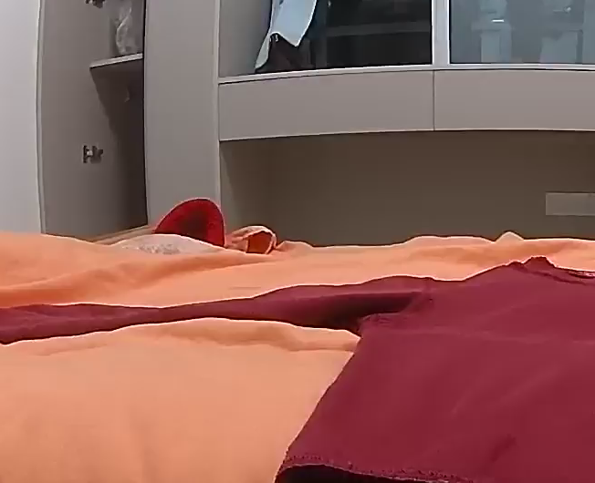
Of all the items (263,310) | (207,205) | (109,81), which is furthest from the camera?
(109,81)

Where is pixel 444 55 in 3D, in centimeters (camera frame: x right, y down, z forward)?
(55.8, -75.5, 262.7)

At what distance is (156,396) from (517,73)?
183.6 centimetres

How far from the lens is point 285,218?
108.48 inches

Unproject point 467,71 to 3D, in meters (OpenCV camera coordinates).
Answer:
(0.488, -0.518, 1.968)

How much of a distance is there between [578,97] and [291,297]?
1603 mm

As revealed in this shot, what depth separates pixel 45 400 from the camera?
33.2cm

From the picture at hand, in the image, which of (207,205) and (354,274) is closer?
(354,274)

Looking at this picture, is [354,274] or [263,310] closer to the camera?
[263,310]

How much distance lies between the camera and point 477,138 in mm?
2486

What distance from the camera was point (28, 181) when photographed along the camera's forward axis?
213.2cm

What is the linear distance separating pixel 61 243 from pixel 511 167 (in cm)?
195.9

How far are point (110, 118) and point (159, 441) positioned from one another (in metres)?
2.388

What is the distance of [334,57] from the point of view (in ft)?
9.296

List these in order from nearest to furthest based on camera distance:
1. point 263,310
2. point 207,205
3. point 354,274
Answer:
point 263,310
point 354,274
point 207,205

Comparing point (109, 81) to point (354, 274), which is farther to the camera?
point (109, 81)

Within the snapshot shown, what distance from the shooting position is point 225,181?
228.8cm

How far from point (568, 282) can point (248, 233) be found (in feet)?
3.567

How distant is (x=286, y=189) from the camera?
8.984ft

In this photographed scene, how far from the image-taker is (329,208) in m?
2.697

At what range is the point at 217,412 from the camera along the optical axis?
0.313 meters

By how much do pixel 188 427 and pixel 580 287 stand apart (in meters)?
0.439

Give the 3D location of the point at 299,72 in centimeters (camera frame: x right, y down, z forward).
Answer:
(-0.9, -53.8, 214.5)
